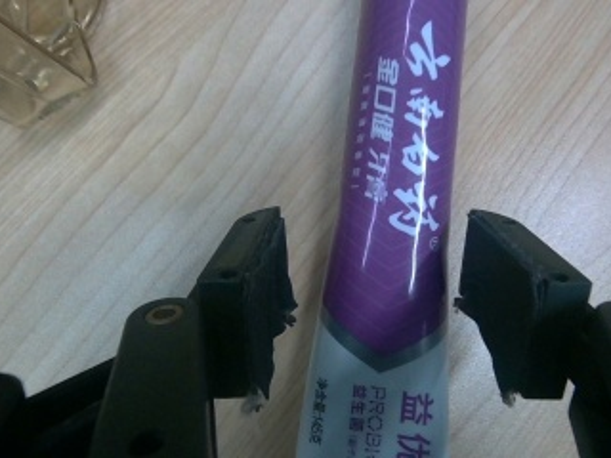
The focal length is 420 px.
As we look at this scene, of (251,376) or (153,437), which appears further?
(251,376)

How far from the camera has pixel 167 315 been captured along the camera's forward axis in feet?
0.240

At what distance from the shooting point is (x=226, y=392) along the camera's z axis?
7.5cm

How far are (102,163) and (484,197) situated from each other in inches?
4.69

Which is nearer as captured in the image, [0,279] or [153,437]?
[153,437]

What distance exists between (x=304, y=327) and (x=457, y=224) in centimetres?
5.5

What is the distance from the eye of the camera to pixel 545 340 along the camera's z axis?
0.225 feet

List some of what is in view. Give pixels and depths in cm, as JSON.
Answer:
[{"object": "purple tube", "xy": [396, 191], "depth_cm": 10.1}, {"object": "bench", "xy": [600, 123], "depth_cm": 12.4}]

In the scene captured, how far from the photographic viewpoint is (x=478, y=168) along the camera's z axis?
125 millimetres

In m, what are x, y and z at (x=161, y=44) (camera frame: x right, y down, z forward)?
(-0.047, -0.061, 0.139)

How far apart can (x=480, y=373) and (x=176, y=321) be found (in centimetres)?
8.9

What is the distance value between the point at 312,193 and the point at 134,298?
0.062 m

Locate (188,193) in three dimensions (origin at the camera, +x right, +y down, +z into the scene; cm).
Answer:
(-3.6, -1.1, 13.1)

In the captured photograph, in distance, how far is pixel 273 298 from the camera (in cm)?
8.8

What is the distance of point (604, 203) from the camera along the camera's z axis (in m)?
0.120

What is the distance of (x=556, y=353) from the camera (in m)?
0.069

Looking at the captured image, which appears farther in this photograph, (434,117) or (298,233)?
(298,233)

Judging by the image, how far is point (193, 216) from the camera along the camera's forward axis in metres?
0.129
